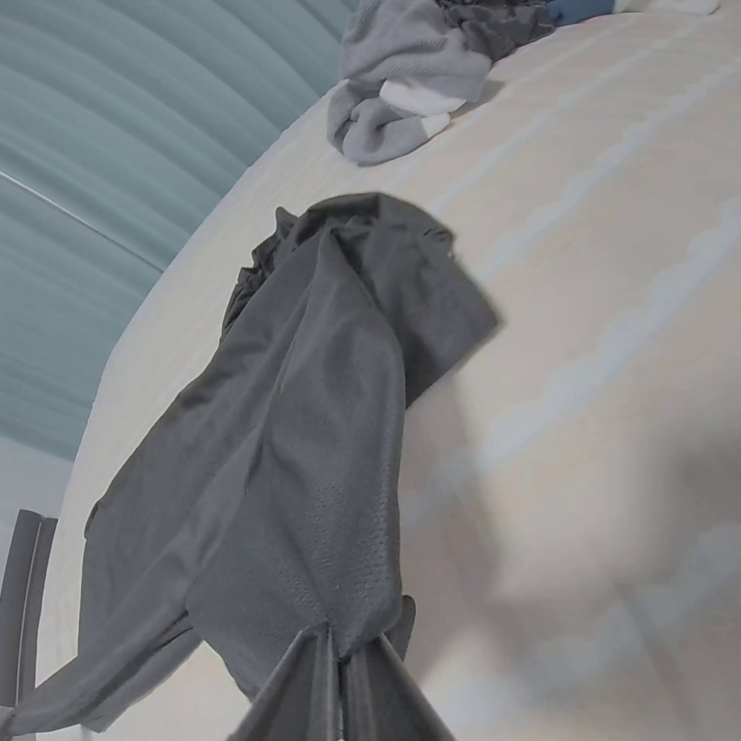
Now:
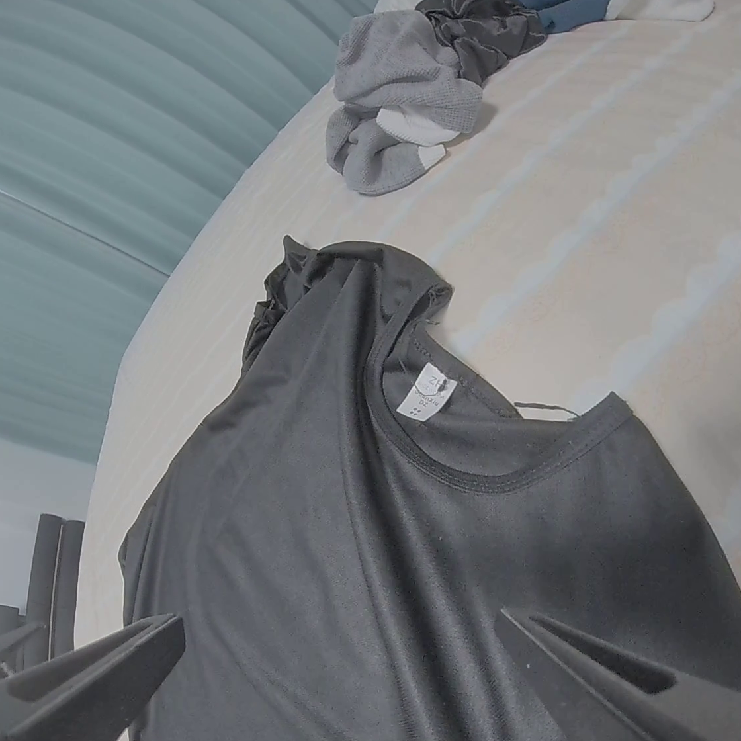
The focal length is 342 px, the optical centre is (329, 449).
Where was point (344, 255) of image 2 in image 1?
[337, 210]
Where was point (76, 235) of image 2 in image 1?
[73, 224]
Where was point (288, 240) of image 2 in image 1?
[281, 211]
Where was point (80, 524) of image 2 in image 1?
[54, 521]
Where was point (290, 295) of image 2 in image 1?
[277, 262]
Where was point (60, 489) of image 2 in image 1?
[40, 485]
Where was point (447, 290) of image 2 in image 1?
[449, 234]
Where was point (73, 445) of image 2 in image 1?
[56, 442]
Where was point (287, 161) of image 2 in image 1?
[288, 151]
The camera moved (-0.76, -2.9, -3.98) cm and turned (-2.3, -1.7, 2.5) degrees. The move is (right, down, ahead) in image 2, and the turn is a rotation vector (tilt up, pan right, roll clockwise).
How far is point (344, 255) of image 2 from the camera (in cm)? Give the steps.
In image 1: (337, 210)
Lens distortion: too large to triangulate
Estimated depth ~ 25.6 cm
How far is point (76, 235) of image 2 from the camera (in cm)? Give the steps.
In image 1: (73, 224)
Lens distortion: too large to triangulate
Estimated depth ~ 111.0 cm
